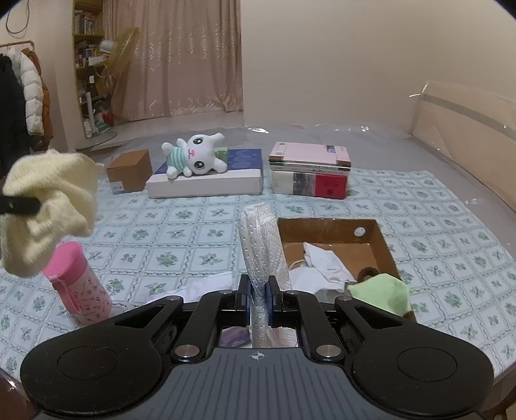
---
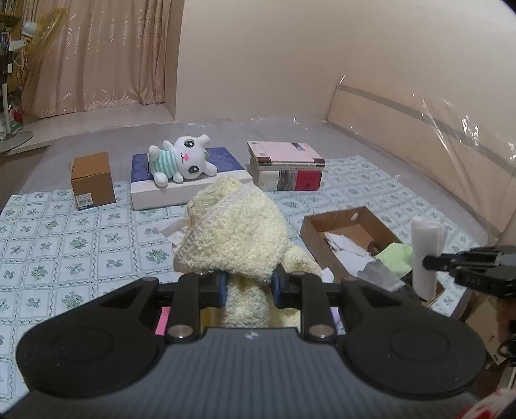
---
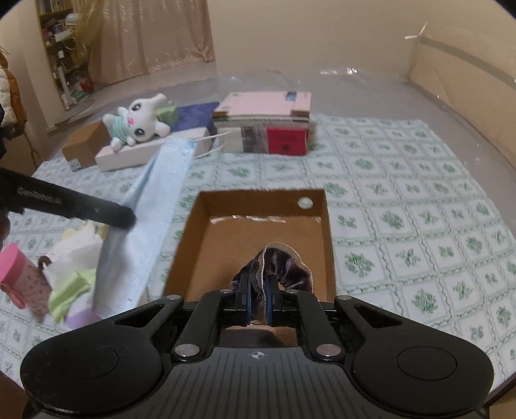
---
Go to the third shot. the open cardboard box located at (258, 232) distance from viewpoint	40.5 centimeters
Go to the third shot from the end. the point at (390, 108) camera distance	129.8 centimeters
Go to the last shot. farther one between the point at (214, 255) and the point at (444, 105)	the point at (444, 105)
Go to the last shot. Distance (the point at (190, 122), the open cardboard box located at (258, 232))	41.1 centimeters
